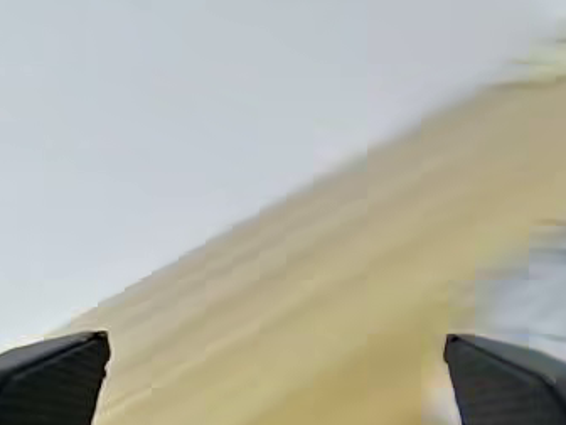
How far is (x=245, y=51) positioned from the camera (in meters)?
0.65

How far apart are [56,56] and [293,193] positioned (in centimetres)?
32.1

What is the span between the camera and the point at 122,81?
60.3 cm

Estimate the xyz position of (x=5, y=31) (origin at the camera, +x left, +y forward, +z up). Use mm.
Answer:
(290, 558, 187)

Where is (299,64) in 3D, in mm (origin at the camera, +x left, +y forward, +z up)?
(-19, 672, 182)

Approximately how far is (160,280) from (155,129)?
0.600 feet

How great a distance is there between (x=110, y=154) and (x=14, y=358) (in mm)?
567

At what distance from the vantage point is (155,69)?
0.61 meters

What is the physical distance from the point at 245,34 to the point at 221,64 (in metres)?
0.05

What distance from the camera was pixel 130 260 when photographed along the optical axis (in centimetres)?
63.3

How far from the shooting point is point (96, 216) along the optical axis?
0.61m

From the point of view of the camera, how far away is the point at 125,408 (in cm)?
34.1

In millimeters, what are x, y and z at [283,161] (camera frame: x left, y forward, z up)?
(-1, 681, 65)

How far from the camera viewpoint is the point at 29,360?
0.236ft

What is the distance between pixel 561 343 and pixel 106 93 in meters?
0.53

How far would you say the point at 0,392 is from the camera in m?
0.06

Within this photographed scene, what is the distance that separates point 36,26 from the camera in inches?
22.36

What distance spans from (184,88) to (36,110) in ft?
0.55
